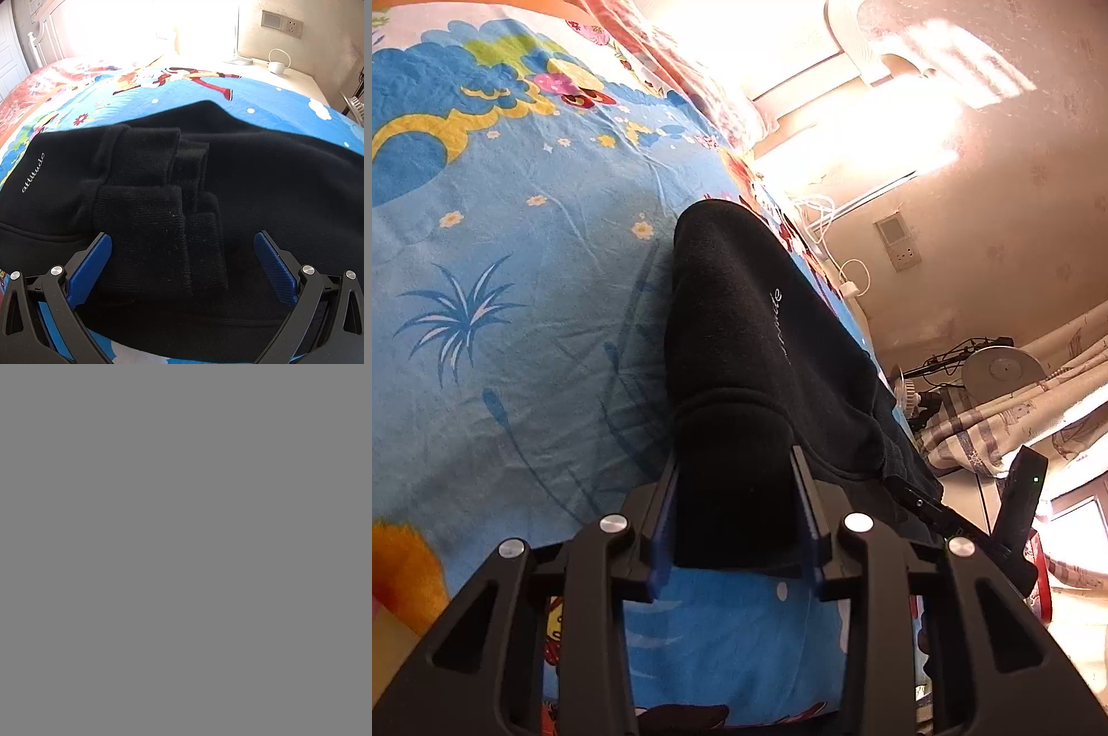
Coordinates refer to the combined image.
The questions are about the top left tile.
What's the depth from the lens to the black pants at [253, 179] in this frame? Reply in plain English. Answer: 6 inches from the camera.
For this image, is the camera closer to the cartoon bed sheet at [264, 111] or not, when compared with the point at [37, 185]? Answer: no
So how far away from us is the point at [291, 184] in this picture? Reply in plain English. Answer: 6 inches, roughly.
